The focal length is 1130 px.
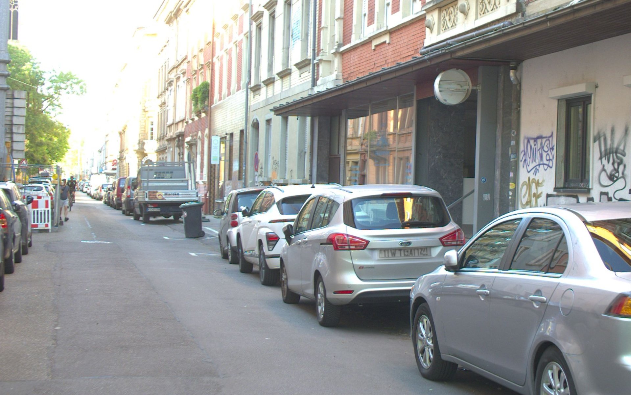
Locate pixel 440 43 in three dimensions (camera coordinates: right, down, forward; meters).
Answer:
(2.39, -2.81, 21.28)

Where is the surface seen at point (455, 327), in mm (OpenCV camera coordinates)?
(1099, 1023, 8689)

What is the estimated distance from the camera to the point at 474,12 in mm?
19402

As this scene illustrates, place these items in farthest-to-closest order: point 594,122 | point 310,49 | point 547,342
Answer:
point 310,49
point 594,122
point 547,342

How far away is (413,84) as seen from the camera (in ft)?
68.7

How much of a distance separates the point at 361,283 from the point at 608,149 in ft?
14.4

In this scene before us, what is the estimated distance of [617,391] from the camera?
6150 mm

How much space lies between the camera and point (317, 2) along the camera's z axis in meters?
34.0

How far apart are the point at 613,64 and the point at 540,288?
8077 mm

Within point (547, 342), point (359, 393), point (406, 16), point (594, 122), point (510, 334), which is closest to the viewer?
point (547, 342)

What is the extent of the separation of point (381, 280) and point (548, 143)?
17.5 feet

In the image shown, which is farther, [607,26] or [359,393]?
[607,26]

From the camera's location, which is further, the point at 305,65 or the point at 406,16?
the point at 305,65

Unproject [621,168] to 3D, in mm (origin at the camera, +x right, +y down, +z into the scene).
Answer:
(3922, -319, 14308)

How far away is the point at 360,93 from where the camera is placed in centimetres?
2319

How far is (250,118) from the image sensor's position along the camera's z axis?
150 feet

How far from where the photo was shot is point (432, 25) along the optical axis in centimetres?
2227

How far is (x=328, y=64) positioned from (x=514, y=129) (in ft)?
47.3

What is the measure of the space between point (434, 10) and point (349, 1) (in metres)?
7.65

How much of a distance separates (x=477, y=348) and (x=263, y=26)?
3604 cm

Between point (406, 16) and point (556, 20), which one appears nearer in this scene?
point (556, 20)

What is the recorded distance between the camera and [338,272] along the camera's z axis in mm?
12393

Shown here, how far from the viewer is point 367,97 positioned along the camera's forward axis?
24120 mm
